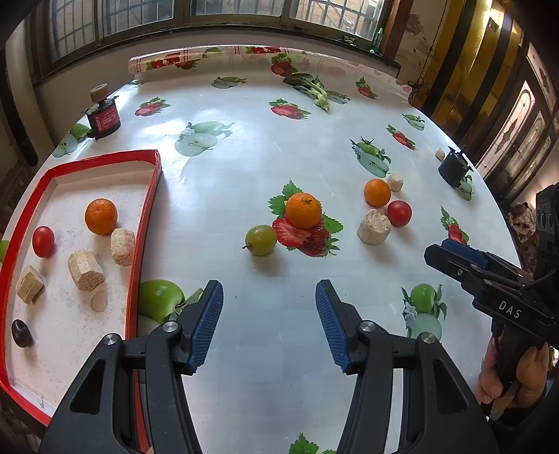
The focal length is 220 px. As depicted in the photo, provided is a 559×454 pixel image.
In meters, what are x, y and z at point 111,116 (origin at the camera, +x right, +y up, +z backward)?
(-0.270, 0.194, -0.259)

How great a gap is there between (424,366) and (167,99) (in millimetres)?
514

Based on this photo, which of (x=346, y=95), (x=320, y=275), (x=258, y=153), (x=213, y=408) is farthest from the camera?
(x=346, y=95)

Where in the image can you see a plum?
(22, 334)

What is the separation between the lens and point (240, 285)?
175mm

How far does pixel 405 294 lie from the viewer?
186 millimetres

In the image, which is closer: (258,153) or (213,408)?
(213,408)

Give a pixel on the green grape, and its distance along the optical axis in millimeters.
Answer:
(260, 240), 178 millimeters

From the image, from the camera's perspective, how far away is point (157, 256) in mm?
177

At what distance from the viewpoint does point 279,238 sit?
0.674 feet

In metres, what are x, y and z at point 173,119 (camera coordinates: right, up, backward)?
(-0.162, 0.187, -0.306)

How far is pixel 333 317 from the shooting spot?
0.09m

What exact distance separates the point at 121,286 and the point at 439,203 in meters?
0.45

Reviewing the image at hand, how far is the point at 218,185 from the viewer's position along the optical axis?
232 mm

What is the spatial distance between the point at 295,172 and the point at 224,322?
0.19 meters

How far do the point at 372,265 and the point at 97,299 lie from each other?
268 millimetres

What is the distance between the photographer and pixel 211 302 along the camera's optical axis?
0.10m

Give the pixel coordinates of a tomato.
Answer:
(43, 241)

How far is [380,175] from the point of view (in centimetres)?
28.8

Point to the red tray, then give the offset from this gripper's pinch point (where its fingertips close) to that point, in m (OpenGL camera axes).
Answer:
(143, 224), offset (-0.110, 0.039, -0.038)

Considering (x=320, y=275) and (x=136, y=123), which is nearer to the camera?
(x=320, y=275)
